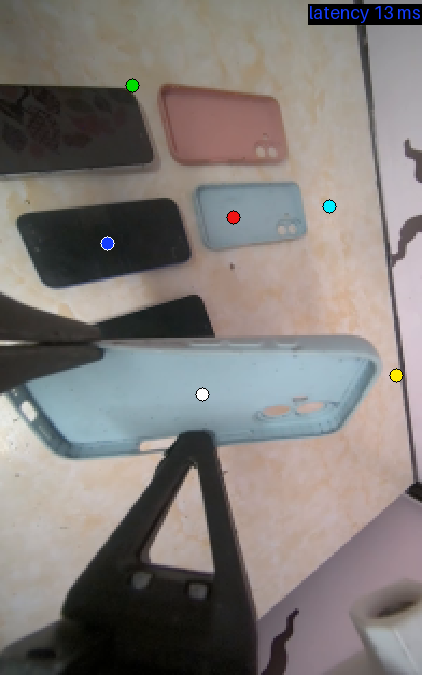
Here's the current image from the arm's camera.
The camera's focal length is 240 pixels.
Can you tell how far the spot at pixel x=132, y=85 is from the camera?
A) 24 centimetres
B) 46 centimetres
A
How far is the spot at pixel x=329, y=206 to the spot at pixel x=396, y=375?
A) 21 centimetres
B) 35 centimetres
B
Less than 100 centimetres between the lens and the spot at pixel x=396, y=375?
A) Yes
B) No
A
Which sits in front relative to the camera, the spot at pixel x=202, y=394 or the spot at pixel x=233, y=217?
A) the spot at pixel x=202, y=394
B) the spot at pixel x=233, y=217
A
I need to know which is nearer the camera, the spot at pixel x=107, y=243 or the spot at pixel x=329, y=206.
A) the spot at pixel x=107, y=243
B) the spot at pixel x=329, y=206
A
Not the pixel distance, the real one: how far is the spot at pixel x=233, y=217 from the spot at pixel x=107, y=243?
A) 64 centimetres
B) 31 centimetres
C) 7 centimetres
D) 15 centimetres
D
